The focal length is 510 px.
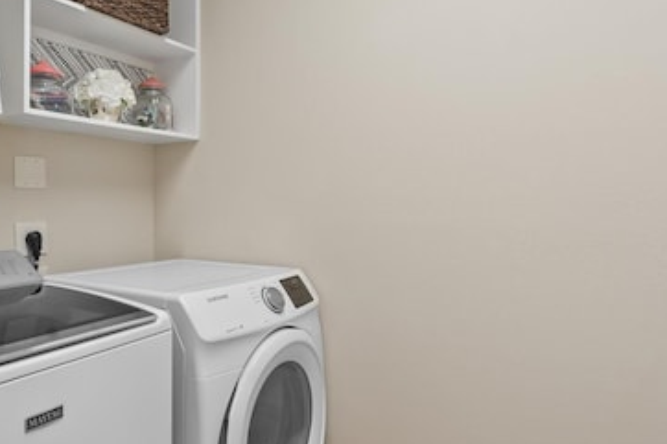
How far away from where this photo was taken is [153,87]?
6.14 feet

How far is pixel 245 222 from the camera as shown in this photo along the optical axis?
76.1 inches

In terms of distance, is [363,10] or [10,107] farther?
[363,10]

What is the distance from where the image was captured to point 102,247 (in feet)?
6.23

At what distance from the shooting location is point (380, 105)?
170 centimetres

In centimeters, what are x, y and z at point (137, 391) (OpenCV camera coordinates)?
(-44, 37, 108)

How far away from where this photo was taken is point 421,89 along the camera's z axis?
1.64 m

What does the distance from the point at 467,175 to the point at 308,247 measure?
1.90 ft

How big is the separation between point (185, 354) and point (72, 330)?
1.03 feet

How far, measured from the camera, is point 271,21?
1856 millimetres

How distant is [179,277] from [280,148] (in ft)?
1.98

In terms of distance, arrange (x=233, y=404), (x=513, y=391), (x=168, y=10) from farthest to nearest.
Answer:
(x=168, y=10)
(x=513, y=391)
(x=233, y=404)

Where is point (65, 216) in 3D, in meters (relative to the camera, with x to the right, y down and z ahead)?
(-0.99, -0.02, 1.75)

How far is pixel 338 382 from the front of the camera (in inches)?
70.4

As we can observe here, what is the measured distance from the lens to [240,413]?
1.31 metres

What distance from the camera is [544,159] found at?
58.7 inches

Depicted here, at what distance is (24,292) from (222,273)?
60 centimetres

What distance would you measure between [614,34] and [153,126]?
1.48m

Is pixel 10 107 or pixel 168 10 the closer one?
pixel 10 107

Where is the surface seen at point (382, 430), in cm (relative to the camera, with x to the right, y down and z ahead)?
(14, 68, 172)

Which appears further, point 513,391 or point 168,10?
point 168,10

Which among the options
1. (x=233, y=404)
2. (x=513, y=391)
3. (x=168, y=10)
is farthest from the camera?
(x=168, y=10)

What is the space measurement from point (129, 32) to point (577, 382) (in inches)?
69.1
